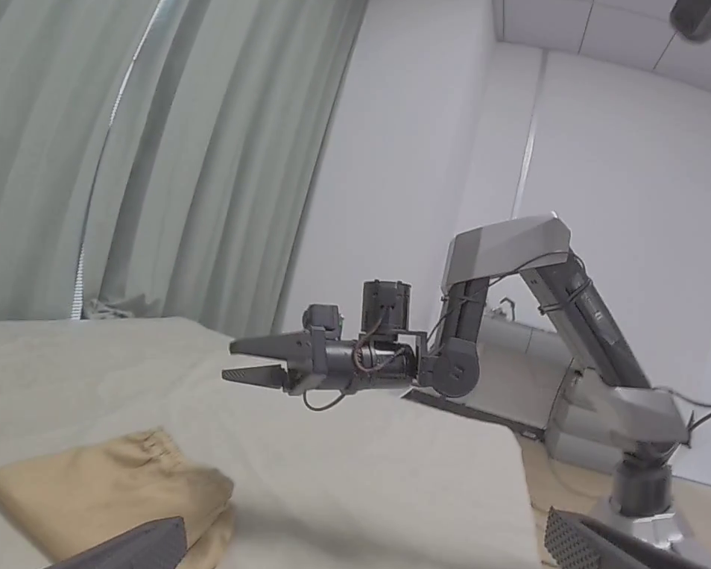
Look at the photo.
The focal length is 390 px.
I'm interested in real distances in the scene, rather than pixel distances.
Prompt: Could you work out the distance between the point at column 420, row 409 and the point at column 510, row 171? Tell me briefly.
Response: ~220 centimetres

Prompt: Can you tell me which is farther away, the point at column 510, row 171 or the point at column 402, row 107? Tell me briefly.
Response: Probably the point at column 510, row 171.

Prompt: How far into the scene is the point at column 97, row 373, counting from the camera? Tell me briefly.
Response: 77 centimetres.

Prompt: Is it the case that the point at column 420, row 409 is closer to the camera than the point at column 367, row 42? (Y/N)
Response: Y

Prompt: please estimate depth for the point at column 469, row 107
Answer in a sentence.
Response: The depth is 246 centimetres.

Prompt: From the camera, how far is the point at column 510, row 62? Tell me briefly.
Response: 280 centimetres or so.

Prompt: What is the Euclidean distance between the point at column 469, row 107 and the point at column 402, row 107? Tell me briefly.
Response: Roughly 51 centimetres.

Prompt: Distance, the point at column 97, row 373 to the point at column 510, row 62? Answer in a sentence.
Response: It's about 340 centimetres.

